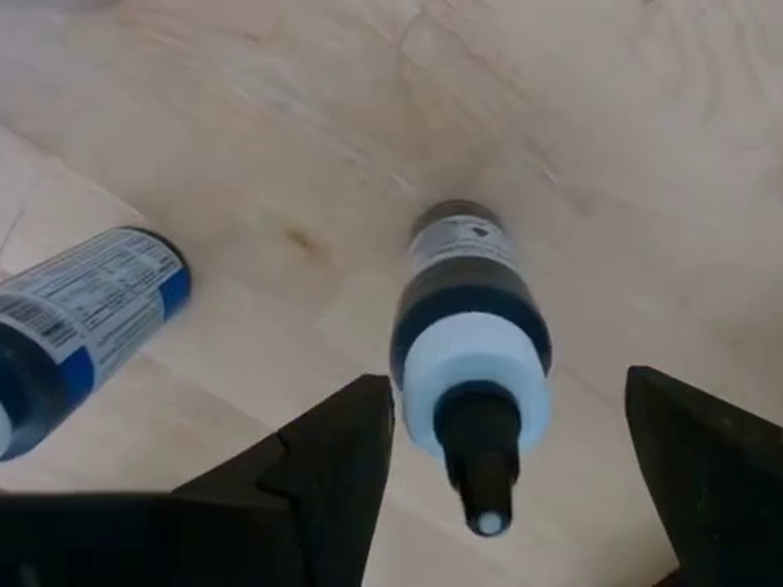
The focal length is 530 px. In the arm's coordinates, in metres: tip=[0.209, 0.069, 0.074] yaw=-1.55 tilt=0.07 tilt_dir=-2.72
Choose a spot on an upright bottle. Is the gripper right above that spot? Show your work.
Upright bottle: pixel (467, 353)
Going straight down, the gripper lands at: (511, 387)
Gap right in the picture ≈ -0.011 m
Gap up in the picture ≈ 0.016 m
Picture right, in the arm's axes = (cos(yaw), sin(yaw)) = (cos(-1.55), sin(-1.55)) = (0.021, -1.000)
Picture up, in the arm's axes = (-sin(yaw), cos(yaw)) = (1.000, 0.021)
Move = gap right · picture right + gap up · picture up = -0.011 · (0.021, -1.000) + 0.016 · (1.000, 0.021) = (0.016, 0.011) m
Target = tip + move = (0.209, 0.069) + (0.016, 0.011) = (0.225, 0.080) m
Distance to move = √(0.016² + 0.011²) = 0.019 m
Lined up (within 0.02 m)? 0.019 < 0.02, so yes
